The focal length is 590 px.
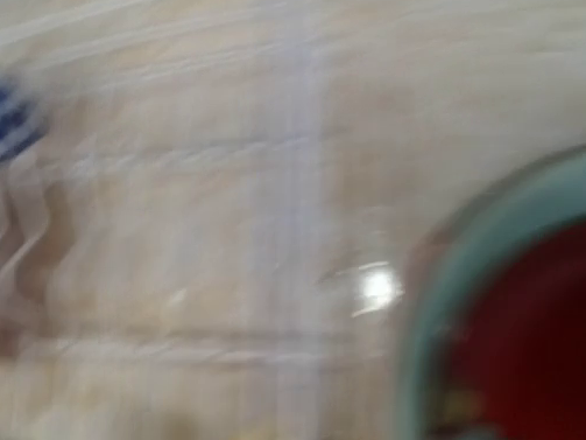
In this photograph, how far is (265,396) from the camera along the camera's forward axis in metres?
0.290

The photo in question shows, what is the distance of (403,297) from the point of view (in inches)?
11.13

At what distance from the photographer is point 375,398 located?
0.271m

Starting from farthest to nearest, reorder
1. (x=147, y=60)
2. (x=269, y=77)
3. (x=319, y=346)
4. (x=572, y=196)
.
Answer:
(x=147, y=60), (x=269, y=77), (x=319, y=346), (x=572, y=196)

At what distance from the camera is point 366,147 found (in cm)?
31.3

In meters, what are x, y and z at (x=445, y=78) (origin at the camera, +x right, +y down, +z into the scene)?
(0.082, -0.075, 0.310)

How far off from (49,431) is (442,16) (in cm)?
33.1

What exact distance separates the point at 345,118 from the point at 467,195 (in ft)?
0.263

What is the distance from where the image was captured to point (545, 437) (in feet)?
0.653

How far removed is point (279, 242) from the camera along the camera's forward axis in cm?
31.3

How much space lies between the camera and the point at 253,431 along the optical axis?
0.286 metres

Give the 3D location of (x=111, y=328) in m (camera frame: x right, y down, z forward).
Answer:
(-0.105, 0.063, 0.332)

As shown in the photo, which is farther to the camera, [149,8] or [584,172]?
[149,8]

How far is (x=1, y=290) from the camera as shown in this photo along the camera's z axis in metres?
0.369

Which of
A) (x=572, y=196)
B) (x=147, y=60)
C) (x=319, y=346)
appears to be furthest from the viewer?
(x=147, y=60)

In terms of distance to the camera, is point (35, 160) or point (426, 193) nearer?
point (426, 193)

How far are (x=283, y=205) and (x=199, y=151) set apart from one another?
2.65 inches

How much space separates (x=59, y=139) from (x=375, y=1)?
230 millimetres

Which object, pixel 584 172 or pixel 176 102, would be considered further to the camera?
pixel 176 102

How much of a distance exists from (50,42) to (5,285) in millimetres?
192

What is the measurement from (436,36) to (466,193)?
94 millimetres

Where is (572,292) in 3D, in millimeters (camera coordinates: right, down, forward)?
(103, 27, 207)

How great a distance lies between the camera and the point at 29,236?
375 millimetres
